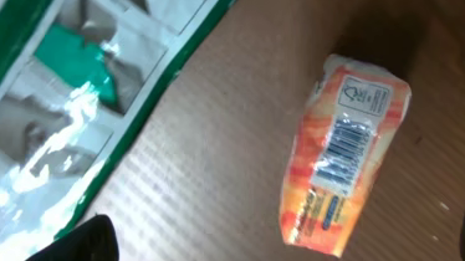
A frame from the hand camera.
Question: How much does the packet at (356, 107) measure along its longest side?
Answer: 3.0 inches

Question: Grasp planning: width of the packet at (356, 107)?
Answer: 1.3 inches

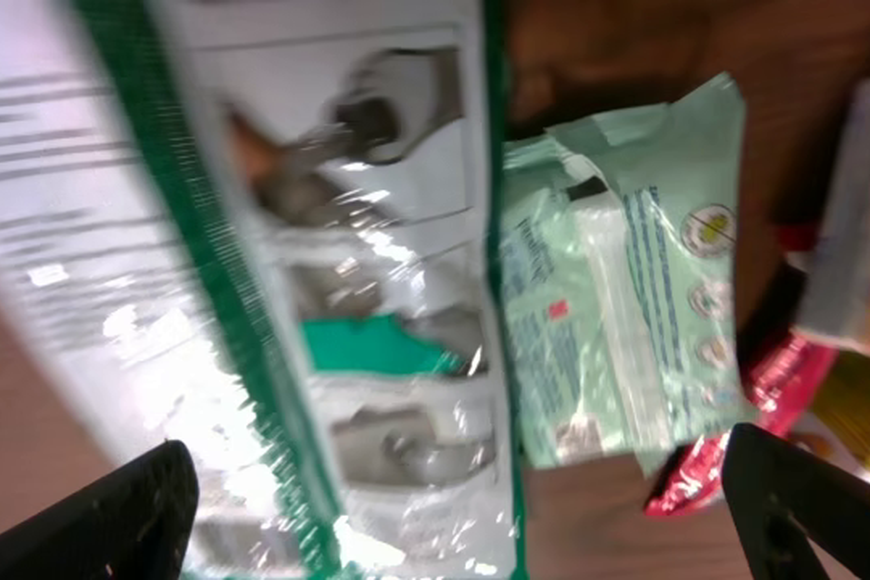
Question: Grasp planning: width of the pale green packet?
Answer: 2.2 inches

